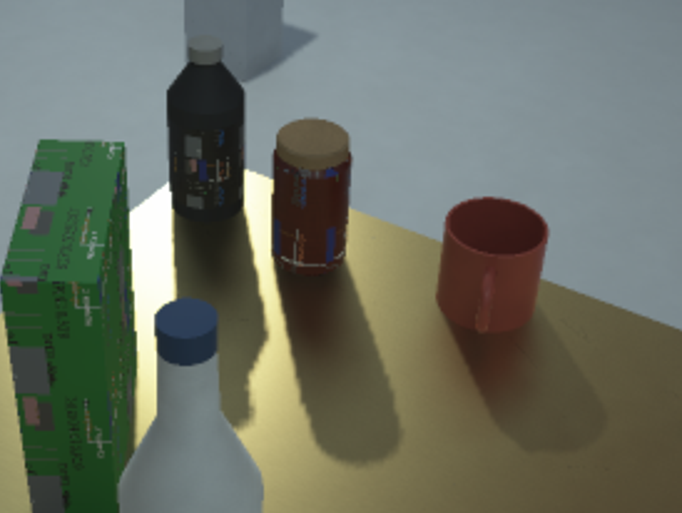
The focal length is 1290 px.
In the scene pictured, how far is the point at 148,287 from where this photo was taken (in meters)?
1.11

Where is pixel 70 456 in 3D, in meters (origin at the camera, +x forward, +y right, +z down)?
(0.864, -0.181, 0.134)

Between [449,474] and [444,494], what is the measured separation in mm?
21

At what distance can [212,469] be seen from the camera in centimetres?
64.2

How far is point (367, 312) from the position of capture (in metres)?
1.10

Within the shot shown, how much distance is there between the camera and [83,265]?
79.1 cm

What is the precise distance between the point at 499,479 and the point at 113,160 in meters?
0.36

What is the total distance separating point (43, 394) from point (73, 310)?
7.5 centimetres

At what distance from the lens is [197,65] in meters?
1.12

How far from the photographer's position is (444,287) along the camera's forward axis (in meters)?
1.09

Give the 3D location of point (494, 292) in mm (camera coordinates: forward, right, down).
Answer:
(1059, 125, 30)

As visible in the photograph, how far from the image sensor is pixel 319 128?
3.580ft

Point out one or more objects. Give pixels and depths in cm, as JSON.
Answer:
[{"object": "mug", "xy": [491, 280], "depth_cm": 102.9}, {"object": "jar", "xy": [309, 197], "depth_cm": 107.7}]

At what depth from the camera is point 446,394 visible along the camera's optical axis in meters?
1.02
